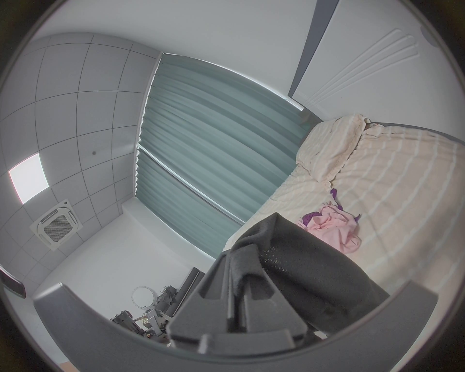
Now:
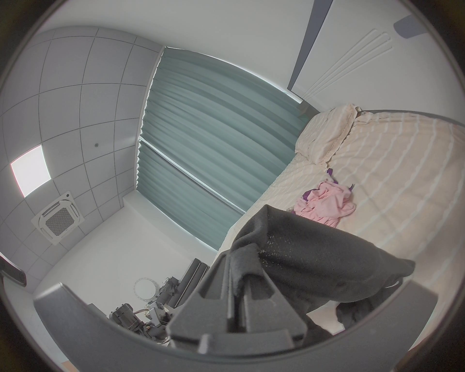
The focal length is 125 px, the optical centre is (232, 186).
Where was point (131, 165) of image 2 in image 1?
[130, 172]
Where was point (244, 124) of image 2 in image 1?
[243, 133]
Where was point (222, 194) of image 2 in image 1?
[221, 204]
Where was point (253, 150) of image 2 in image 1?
[253, 159]
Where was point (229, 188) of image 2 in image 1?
[228, 198]
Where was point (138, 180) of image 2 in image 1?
[137, 187]
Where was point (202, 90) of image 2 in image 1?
[199, 98]
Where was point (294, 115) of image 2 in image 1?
[295, 123]
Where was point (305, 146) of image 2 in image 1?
[307, 159]
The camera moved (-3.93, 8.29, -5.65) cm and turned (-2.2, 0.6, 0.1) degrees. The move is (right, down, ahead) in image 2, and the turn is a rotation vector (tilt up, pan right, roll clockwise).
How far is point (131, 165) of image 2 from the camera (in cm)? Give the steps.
Match in image 1: (130, 172)
Lens distortion: too large to triangulate
Depth ≈ 241.8 cm
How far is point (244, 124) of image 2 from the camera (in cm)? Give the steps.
Match in image 1: (243, 133)
Lens distortion: small
Without the rotation = (243, 133) rotated by (2.2, -0.6, -0.1) degrees = (242, 127)
Disparity in y = 127 - 124 = 3 px, too small to triangulate
Depth ≈ 153.2 cm
